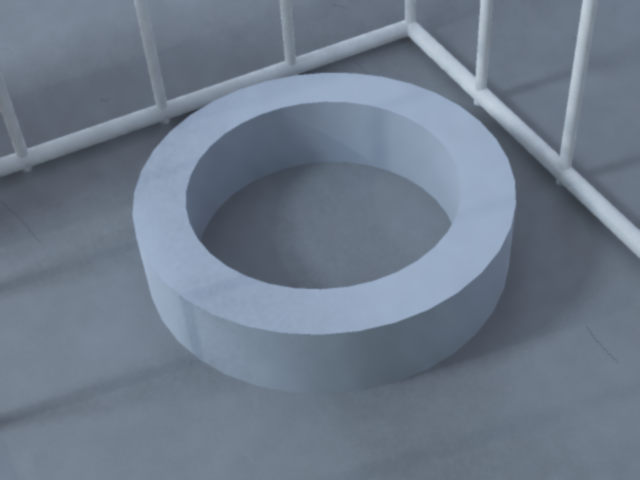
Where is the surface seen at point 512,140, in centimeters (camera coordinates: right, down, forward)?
(6.2, -3.2, 32.8)

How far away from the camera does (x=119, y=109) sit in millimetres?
350

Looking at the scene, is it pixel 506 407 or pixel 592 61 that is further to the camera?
pixel 592 61

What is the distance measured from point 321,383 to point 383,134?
0.089 metres

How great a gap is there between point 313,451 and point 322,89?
0.116 m

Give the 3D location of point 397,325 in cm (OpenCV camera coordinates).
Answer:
(1.9, 2.1, 24.7)

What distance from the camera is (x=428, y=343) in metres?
0.258

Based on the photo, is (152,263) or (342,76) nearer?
(152,263)

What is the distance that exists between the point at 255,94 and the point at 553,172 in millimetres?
94

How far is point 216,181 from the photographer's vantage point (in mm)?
306

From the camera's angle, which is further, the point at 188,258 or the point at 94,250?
the point at 94,250

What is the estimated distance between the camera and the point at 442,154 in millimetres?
294

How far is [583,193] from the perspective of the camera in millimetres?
300

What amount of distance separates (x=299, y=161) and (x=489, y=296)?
0.085 m

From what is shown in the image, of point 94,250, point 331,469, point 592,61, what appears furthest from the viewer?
point 592,61

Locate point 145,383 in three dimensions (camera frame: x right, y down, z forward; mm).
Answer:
(-46, 38, 267)

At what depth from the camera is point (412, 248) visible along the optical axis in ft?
0.972

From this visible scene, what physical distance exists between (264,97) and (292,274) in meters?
0.058

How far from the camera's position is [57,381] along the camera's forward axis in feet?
0.883

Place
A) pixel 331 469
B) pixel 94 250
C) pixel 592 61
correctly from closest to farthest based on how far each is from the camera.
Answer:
pixel 331 469
pixel 94 250
pixel 592 61

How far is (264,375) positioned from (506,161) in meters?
0.090

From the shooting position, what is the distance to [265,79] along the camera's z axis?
0.350 m

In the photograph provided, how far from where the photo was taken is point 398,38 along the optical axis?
36.7cm
